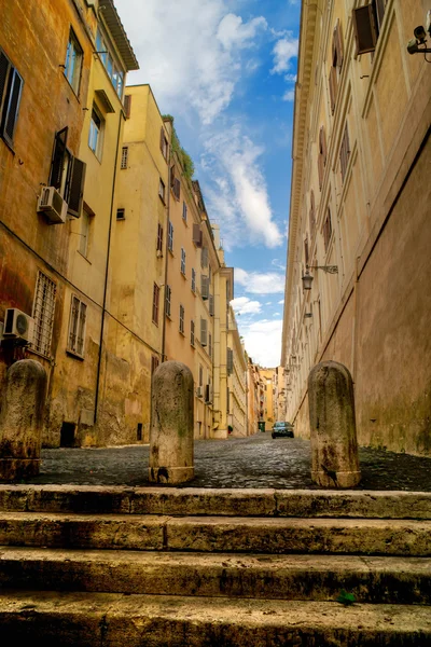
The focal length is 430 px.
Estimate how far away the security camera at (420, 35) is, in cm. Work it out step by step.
Opposite edges: (420, 25), (420, 44)
Physical span ~ 21.3 cm
Span in pixels = 44 - 25 = 19 px
Depth = focal length * physical span / span in pixels = 430 * 21.3 / 19 = 482.1 cm
